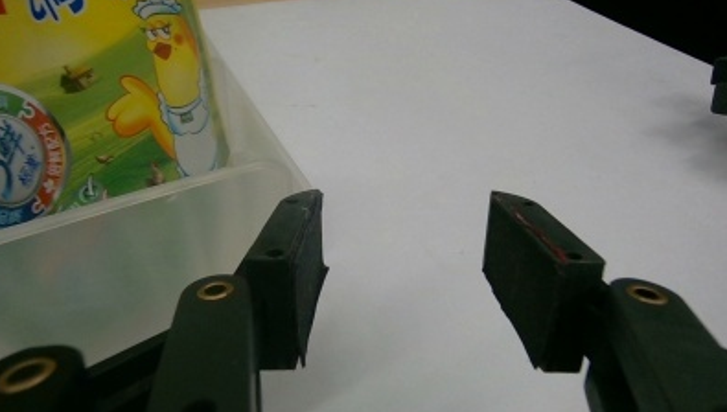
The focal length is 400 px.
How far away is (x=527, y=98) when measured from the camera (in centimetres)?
34.7

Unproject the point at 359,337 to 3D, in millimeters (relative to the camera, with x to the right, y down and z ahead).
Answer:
(-2, 60, 183)

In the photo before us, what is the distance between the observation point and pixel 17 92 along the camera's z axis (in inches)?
4.61

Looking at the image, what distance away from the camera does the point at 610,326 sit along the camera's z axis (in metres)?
0.07

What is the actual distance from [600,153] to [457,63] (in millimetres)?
150

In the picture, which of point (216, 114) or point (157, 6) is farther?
point (216, 114)

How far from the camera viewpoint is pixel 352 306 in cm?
19.2

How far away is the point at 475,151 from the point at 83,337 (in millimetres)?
247

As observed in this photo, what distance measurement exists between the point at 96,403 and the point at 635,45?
1.936 feet

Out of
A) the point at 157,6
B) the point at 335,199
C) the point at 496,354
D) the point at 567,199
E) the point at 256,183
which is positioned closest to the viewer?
the point at 256,183

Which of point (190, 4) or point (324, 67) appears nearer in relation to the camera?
point (190, 4)

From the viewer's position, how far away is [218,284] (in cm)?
7.1

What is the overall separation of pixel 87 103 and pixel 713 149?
0.43 m

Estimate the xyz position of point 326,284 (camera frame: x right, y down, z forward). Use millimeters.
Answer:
(-18, 39, 199)

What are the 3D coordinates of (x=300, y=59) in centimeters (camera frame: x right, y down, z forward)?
(-5.4, -12.5, 34.1)

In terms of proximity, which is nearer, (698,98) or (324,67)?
(324,67)

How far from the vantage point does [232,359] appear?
0.05m

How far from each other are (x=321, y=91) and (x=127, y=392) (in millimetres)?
276

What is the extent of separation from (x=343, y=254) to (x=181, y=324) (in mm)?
152

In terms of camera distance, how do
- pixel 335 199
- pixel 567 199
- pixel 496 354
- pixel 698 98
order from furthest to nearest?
1. pixel 698 98
2. pixel 567 199
3. pixel 335 199
4. pixel 496 354

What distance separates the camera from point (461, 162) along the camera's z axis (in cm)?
27.6

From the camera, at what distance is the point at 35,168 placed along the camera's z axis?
0.410 feet

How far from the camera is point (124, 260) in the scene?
0.12m
